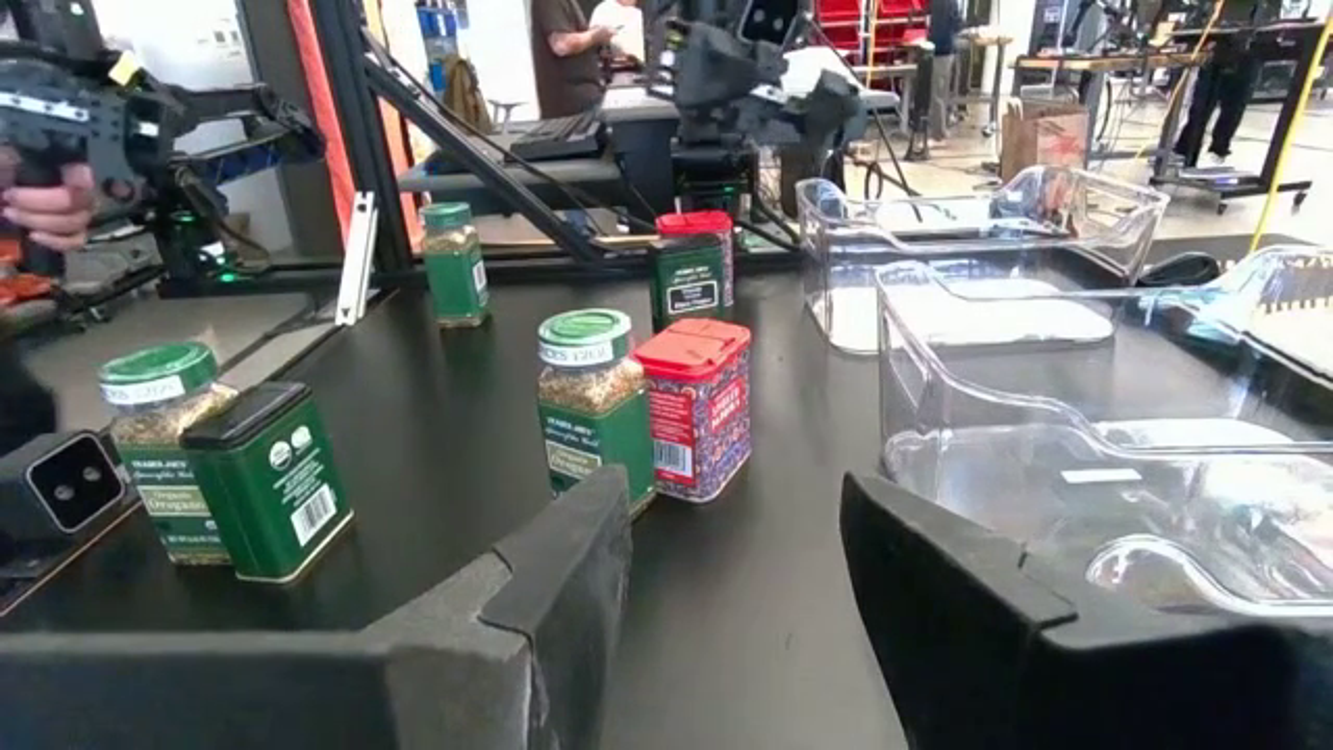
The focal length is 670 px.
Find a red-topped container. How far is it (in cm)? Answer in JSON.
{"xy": [692, 357], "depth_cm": 35.3}
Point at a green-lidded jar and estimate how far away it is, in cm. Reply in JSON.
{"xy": [590, 382], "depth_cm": 32.0}
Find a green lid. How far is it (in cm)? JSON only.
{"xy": [159, 373], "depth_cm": 30.9}
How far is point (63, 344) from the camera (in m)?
0.684
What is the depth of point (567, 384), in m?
0.323
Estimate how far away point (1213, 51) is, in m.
3.727
